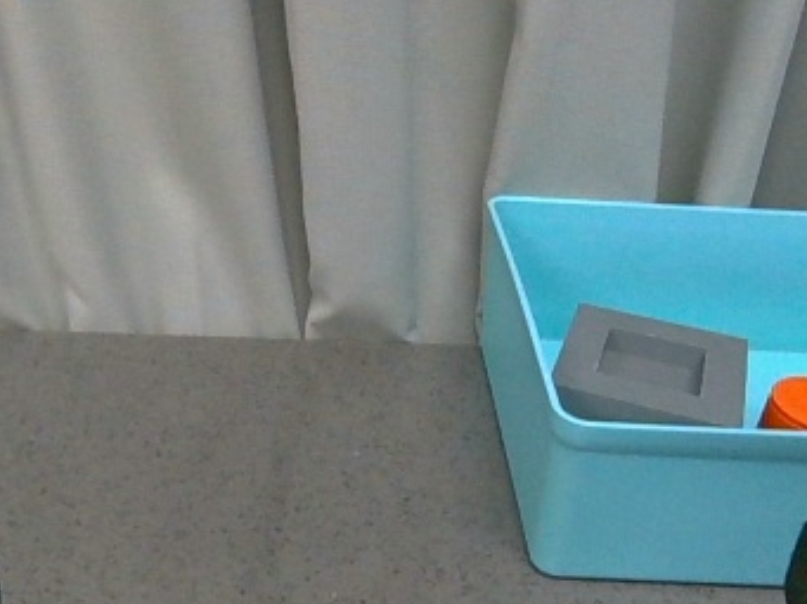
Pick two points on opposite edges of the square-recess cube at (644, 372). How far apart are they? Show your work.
Physical size ~ 9.1 cm
Endpoints: (559, 355), (745, 393)
Size in pixels = sqrt((745 - 559)**2 + (393 - 355)**2) = 190 px
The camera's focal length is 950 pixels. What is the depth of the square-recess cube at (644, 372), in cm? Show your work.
Depth = focal length * physical size / size in pixels = 950 * 9.1 / 190 = 45.5 cm
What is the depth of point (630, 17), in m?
0.525
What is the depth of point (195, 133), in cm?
57.9
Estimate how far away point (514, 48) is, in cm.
53.6
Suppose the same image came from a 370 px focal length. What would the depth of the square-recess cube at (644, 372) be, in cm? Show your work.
Depth = focal length * physical size / size in pixels = 370 * 9.1 / 190 = 17.7 cm
